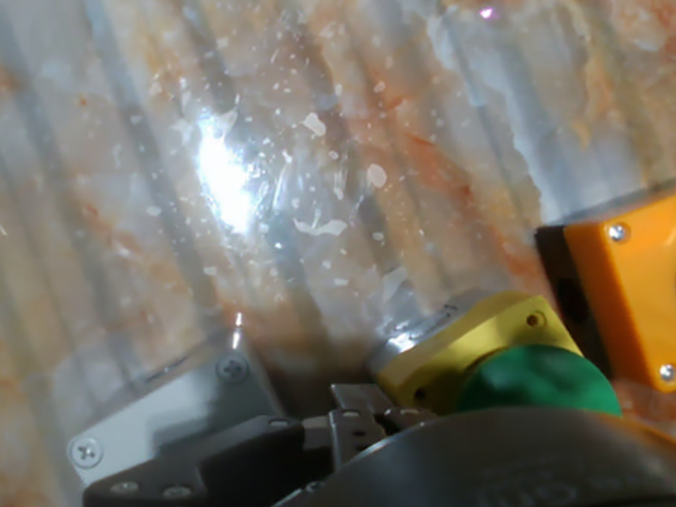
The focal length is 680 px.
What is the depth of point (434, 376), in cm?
26.3
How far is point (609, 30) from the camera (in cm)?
33.3
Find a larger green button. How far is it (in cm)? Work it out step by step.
Pixel: (535, 375)
Edges: (469, 376), (608, 380)
Size in the image = sqrt((608 - 469)^2 + (380 - 376)^2) = 139 px
Real size ≈ 4.9 cm
Depth = focal length * real size / size in the image = 680 * 4.9 / 139 = 24.0 cm
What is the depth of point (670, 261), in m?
0.266
